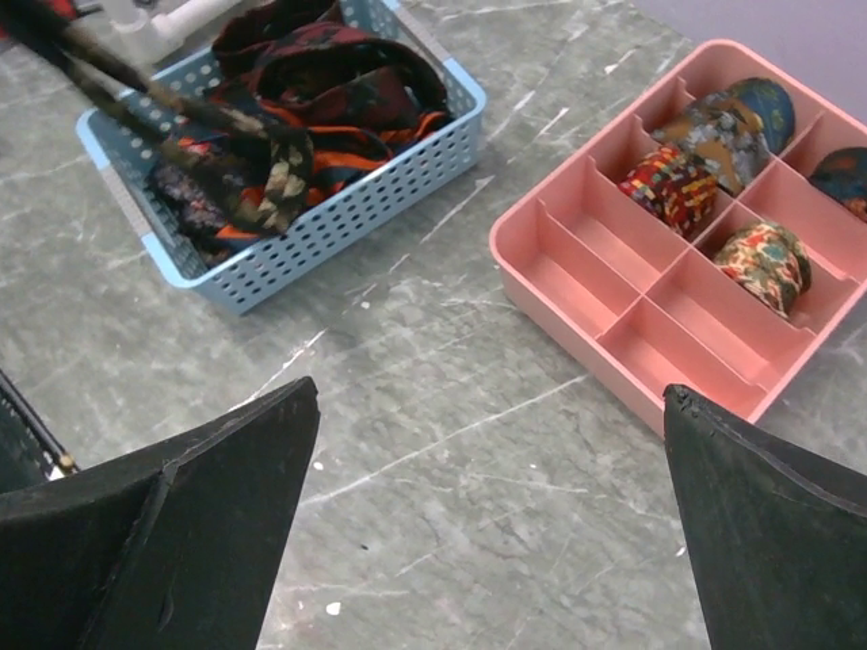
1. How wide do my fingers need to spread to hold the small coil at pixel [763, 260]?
7.0 cm
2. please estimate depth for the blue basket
47.8 cm
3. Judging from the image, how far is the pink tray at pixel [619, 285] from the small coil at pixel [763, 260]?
11.1 cm
